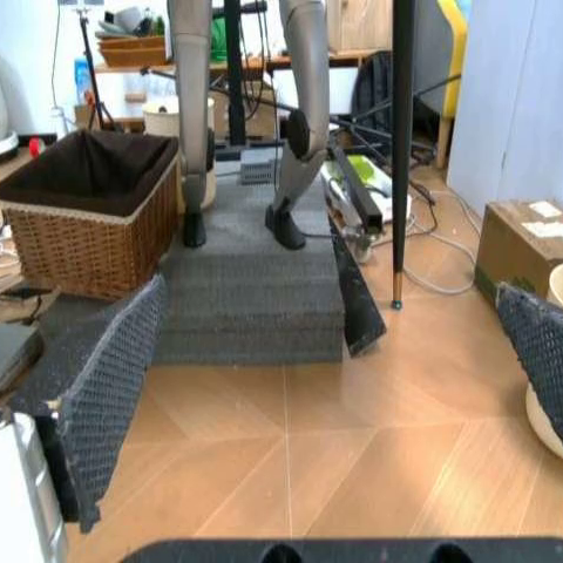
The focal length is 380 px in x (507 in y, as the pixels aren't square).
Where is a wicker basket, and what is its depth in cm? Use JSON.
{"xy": [89, 217], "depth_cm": 93.2}
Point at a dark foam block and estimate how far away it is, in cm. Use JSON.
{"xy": [251, 292], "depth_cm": 106.3}
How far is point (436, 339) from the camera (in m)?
1.085
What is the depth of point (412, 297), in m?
1.236
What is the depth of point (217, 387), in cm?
97.3
